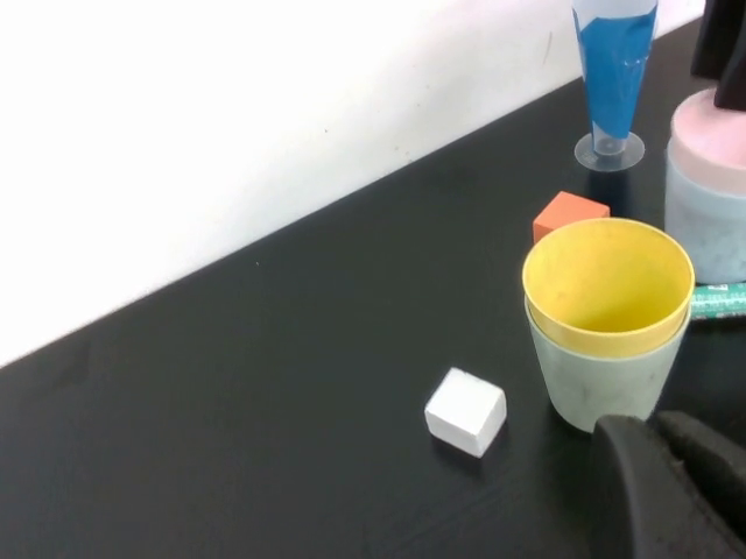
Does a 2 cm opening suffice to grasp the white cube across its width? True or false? false
